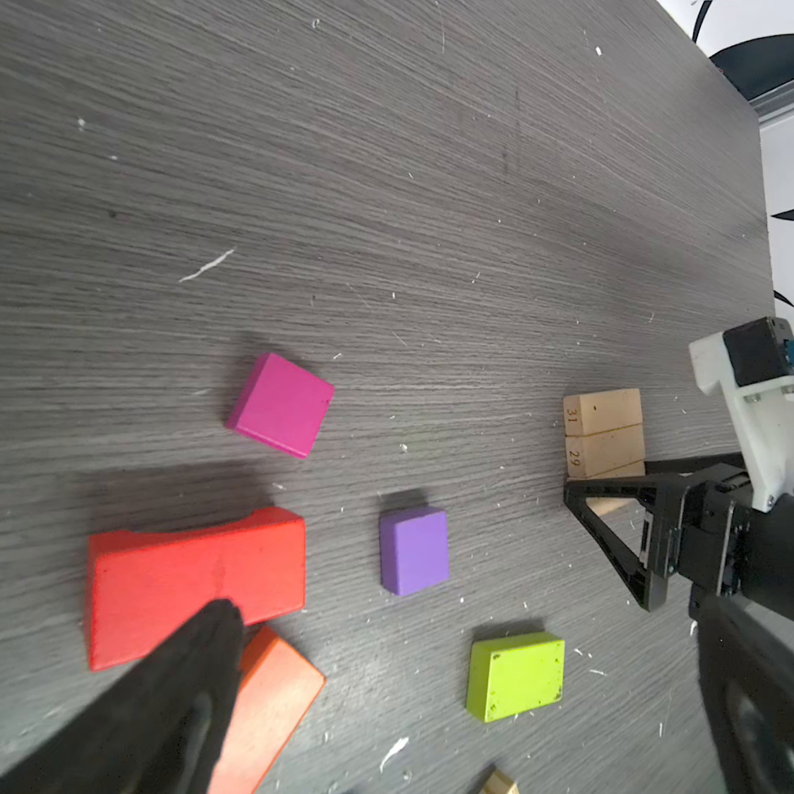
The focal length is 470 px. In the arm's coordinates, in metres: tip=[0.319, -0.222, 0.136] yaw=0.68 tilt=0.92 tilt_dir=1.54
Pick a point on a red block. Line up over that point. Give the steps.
Red block: pixel (157, 574)
Going straight down, the gripper lands at: (283, 555)
Error right in the image ~ -0.036 m
Error up in the image ~ 0.000 m
Image right, in the arm's axes = (cos(yaw), sin(yaw)) = (cos(0.68), sin(0.68)) = (0.778, 0.629)
Image up, in the arm's axes = (-sin(yaw), cos(yaw)) = (-0.629, 0.778)
Move = error right * image right + error up * image up = -0.036 * (0.778, 0.629) + 0.000 * (-0.629, 0.778) = (-0.028, -0.023) m
Target = tip + move = (0.319, -0.222) + (-0.028, -0.023) = (0.291, -0.245) m
Length of the move = sqrt((-0.028)**2 + (-0.023)**2) = 0.036 m
Already lined up (within 0.02 m)? 0.036 >= 0.02, so no
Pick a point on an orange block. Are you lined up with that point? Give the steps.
Orange block: pixel (279, 686)
Going straight down, the gripper lands at: (283, 555)
Error right in the image ~ 0.008 m
Error up in the image ~ -0.045 m
Image right, in the arm's axes = (cos(yaw), sin(yaw)) = (cos(0.68), sin(0.68)) = (0.778, 0.629)
Image up, in the arm's axes = (-sin(yaw), cos(yaw)) = (-0.629, 0.778)
Move = error right * image right + error up * image up = 0.008 * (0.778, 0.629) + (-0.045) * (-0.629, 0.778) = (0.035, -0.030) m
Target = tip + move = (0.319, -0.222) + (0.035, -0.030) = (0.354, -0.252) m
Length of the move = sqrt(0.035**2 + (-0.030)**2) = 0.046 m
Lined up (within 0.02 m)? 0.046 >= 0.02, so no
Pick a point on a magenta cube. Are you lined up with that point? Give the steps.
Magenta cube: pixel (284, 401)
Going straight down, the gripper lands at: (283, 555)
Error right in the image ~ 0.002 m
Error up in the image ~ 0.051 m
Image right, in the arm's axes = (cos(yaw), sin(yaw)) = (cos(0.68), sin(0.68)) = (0.778, 0.629)
Image up, in the arm's axes = (-sin(yaw), cos(yaw)) = (-0.629, 0.778)
Move = error right * image right + error up * image up = 0.002 * (0.778, 0.629) + 0.051 * (-0.629, 0.778) = (-0.031, 0.041) m
Target = tip + move = (0.319, -0.222) + (-0.031, 0.041) = (0.288, -0.181) m
Length of the move = sqrt((-0.031)**2 + 0.041**2) = 0.051 m
Lined up (within 0.02 m)? 0.051 >= 0.02, so no
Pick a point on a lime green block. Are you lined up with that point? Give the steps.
Lime green block: pixel (514, 665)
Going straight down, the gripper lands at: (283, 555)
Error right in the image ~ 0.131 m
Error up in the image ~ -0.071 m
Image right, in the arm's axes = (cos(yaw), sin(yaw)) = (cos(0.68), sin(0.68)) = (0.778, 0.629)
Image up, in the arm's axes = (-sin(yaw), cos(yaw)) = (-0.629, 0.778)
Move = error right * image right + error up * image up = 0.131 * (0.778, 0.629) + (-0.071) * (-0.629, 0.778) = (0.147, 0.027) m
Target = tip + move = (0.319, -0.222) + (0.147, 0.027) = (0.466, -0.195) m
Length of the move = sqrt(0.147**2 + 0.027**2) = 0.149 m
Lined up (within 0.02 m)? 0.149 >= 0.02, so no
